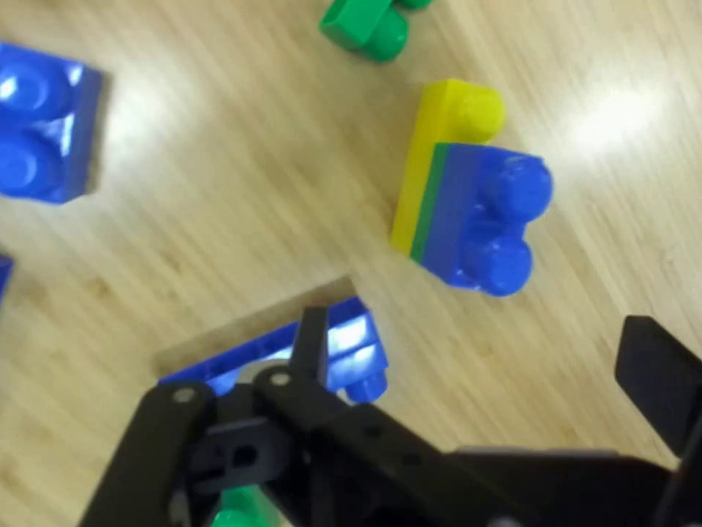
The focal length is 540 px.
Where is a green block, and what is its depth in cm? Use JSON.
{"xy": [437, 165], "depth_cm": 27.0}
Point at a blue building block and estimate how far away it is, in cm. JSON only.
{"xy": [5, 97], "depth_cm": 21.4}
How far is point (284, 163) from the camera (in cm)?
29.8
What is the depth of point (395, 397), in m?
0.35
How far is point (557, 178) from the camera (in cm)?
34.4
